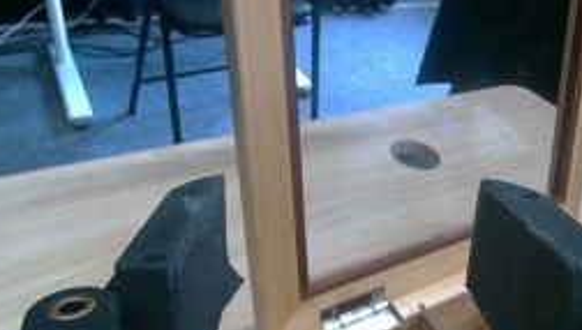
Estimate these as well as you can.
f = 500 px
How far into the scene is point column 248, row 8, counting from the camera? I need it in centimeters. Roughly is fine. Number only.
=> 18
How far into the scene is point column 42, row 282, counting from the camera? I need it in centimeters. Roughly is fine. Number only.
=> 32
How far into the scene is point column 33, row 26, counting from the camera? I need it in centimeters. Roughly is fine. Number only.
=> 191
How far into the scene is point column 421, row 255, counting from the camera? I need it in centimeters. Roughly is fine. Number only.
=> 25
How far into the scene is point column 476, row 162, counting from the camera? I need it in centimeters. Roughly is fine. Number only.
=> 28
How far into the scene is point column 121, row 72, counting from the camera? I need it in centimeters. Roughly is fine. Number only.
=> 174
